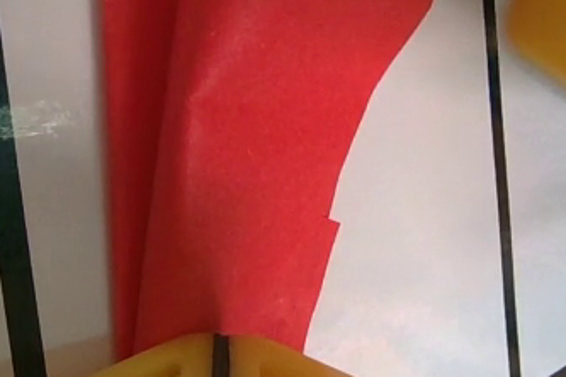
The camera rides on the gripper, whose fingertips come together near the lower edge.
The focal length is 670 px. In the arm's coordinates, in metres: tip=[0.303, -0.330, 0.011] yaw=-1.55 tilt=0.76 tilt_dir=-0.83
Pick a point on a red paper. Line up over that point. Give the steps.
Red paper: pixel (267, 19)
Going straight down, the gripper lands at: (205, 361)
Error right in the image ≈ 0.003 m
Error up in the image ≈ 0.049 m
Image right, in the arm's axes = (cos(yaw), sin(yaw)) = (cos(-1.55), sin(-1.55)) = (0.021, -1.000)
Image up, in the arm's axes = (-sin(yaw), cos(yaw)) = (1.000, 0.021)
Move = error right × image right + error up × image up = 0.003 × (0.021, -1.000) + 0.049 × (1.000, 0.021) = (0.049, -0.002) m
Goal = tip + move = (0.303, -0.330) + (0.049, -0.002) = (0.352, -0.332) m
Length of the move = √(0.049² + (-0.002)²) = 0.049 m
Lined up to begin with (within 0.02 m)? 0.049 ≥ 0.02, so no
